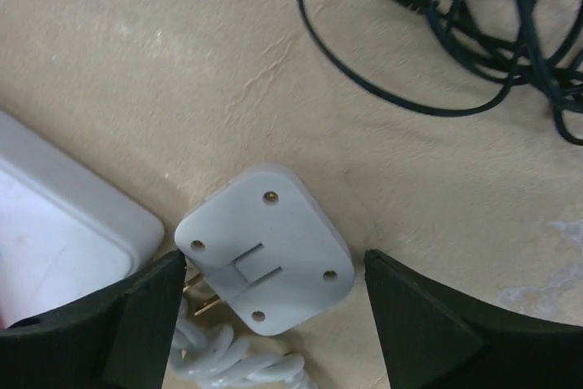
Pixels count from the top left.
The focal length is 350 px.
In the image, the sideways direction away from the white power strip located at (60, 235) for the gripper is right.
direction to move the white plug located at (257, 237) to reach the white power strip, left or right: left
